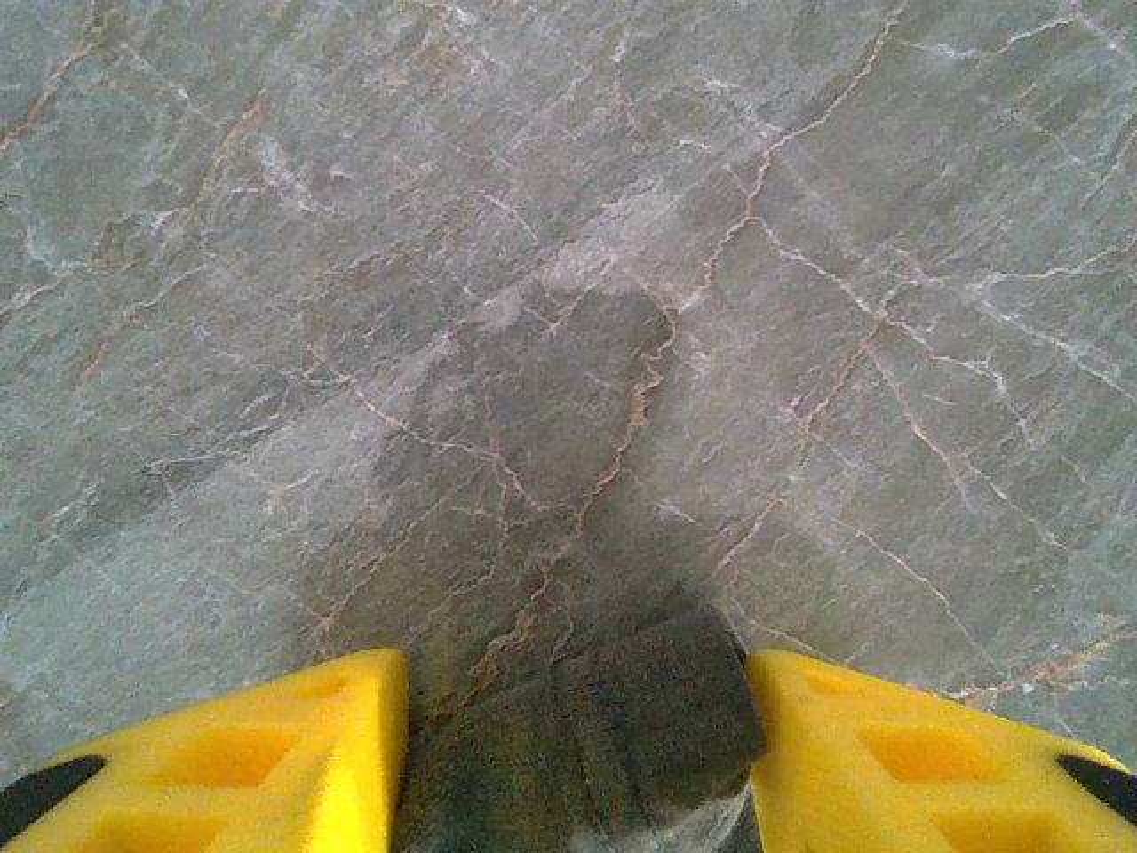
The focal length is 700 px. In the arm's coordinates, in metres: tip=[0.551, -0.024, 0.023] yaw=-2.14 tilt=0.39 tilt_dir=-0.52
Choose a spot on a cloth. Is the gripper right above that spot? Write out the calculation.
Cloth: at (604, 736)
Where the gripper would land: (578, 681)
Error right in the picture ~ 0.005 m
Error up in the picture ~ -0.005 m
Picture right, in the arm's axes = (cos(yaw), sin(yaw)) = (cos(-2.14), sin(-2.14)) = (-0.539, -0.842)
Picture up, in the arm's axes = (-sin(yaw), cos(yaw)) = (0.842, -0.539)
Move = error right * picture right + error up * picture up = 0.005 * (-0.539, -0.842) + (-0.005) * (0.842, -0.539) = (-0.007, -0.002) m
New position = tip + move = (0.551, -0.024) + (-0.007, -0.002) = (0.544, -0.026) m
Distance to move = sqrt((-0.007)**2 + (-0.002)**2) = 0.007 m
Lined up (within 0.02 m)? 0.007 < 0.02, so yes
